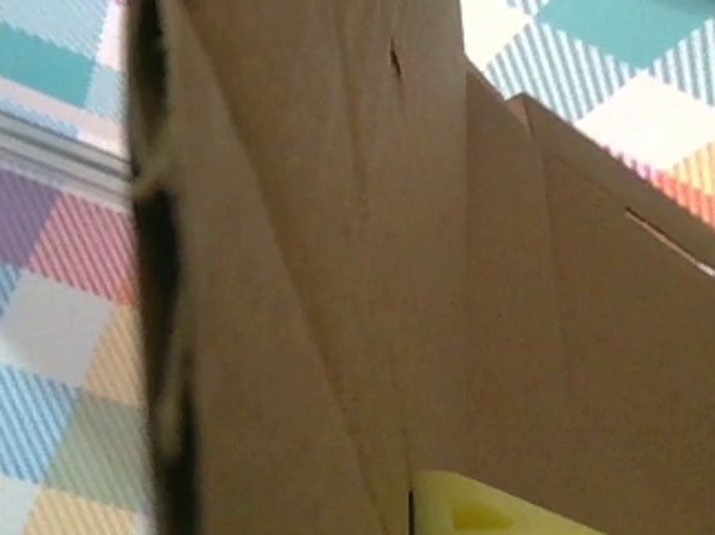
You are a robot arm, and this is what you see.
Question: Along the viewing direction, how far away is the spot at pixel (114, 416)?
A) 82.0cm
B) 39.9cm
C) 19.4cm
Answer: A

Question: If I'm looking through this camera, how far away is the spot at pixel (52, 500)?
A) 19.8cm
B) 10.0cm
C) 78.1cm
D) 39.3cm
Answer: C

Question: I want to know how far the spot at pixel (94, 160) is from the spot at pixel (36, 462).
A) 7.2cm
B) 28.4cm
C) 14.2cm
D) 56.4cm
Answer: B

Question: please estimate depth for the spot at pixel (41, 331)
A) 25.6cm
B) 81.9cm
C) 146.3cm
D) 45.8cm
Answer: B

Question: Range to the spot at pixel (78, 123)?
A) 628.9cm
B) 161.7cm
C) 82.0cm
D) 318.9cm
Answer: C

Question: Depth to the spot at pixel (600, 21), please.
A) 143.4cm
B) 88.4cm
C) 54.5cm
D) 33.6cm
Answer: C

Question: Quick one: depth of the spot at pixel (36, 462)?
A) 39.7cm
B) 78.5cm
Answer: B

